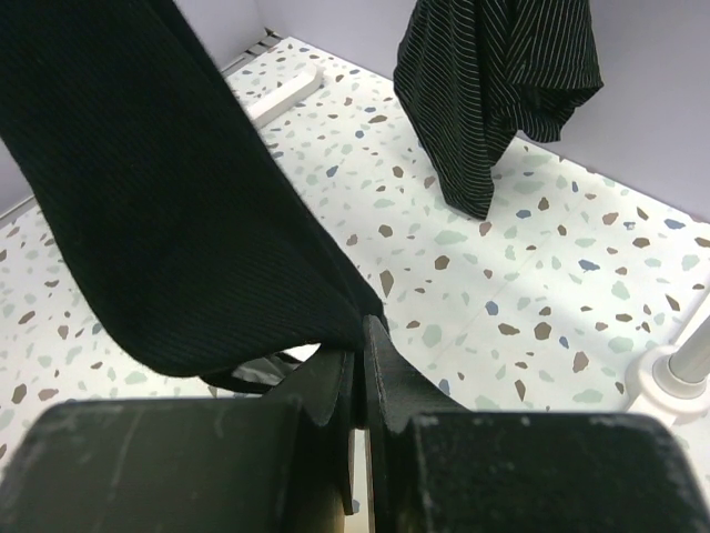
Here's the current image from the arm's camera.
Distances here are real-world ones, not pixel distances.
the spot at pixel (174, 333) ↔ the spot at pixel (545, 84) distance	33.7 centimetres
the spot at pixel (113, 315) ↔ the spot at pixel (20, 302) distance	55.1 centimetres
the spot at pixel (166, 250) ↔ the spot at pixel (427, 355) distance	32.8 centimetres
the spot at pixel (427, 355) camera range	40.8 centimetres
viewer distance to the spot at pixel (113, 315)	10.5 centimetres
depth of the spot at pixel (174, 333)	10.8 centimetres
